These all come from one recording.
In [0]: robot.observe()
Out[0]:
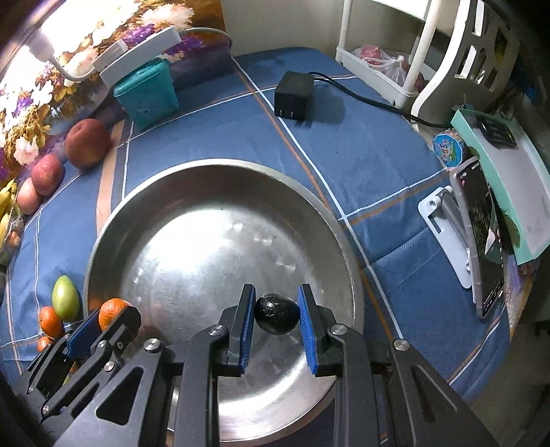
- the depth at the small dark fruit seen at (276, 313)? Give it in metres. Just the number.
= 0.104
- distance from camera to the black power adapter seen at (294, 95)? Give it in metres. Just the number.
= 0.193
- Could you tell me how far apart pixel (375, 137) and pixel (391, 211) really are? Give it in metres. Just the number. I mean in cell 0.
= 0.102
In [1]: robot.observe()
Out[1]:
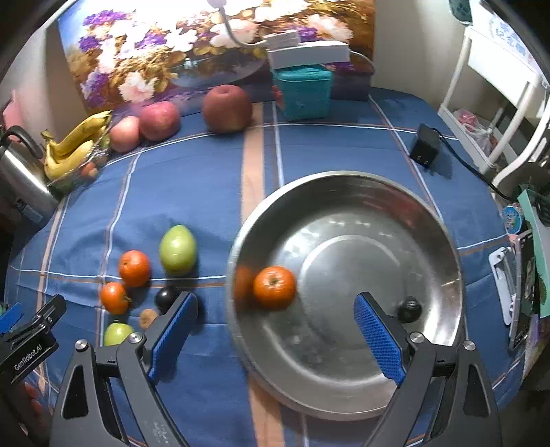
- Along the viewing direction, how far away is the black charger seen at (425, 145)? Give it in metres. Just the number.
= 0.219
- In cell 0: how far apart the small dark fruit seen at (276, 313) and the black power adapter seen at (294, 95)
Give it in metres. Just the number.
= 0.214
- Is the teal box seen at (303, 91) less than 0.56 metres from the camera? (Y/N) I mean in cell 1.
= Y
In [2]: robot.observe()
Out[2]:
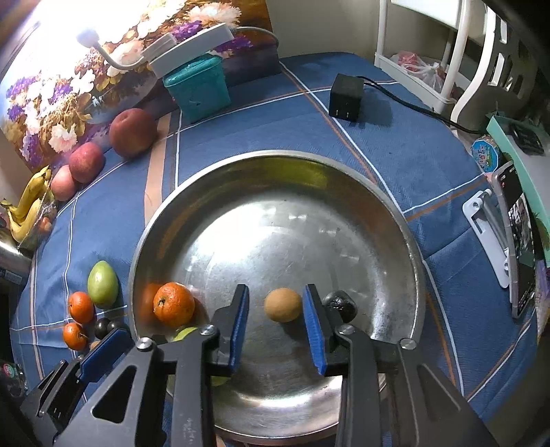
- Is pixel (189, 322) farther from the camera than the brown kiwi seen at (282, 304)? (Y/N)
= Y
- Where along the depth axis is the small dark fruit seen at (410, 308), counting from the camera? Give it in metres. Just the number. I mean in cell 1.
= 0.155
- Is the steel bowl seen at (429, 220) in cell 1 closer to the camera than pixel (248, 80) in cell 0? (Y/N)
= Y
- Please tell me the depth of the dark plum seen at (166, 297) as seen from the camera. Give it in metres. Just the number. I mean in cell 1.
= 0.174
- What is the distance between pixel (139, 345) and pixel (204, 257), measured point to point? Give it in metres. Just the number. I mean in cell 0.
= 0.106
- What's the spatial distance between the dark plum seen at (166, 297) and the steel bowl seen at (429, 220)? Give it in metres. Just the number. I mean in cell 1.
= 0.277
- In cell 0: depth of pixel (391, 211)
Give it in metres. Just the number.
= 0.182
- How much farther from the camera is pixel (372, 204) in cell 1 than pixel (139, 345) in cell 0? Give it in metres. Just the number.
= 0.069
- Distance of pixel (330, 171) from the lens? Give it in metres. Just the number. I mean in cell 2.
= 0.162
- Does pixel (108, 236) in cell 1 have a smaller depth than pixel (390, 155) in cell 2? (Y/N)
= N
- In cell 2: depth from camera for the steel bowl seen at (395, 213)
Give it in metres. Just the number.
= 0.138
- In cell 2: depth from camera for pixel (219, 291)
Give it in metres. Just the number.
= 0.170
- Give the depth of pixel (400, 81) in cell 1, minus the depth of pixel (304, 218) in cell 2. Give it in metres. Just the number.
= 0.146
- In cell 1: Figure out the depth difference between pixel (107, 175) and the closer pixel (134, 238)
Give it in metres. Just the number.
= 0.060
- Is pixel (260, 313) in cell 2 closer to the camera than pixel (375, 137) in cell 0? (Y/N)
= Y
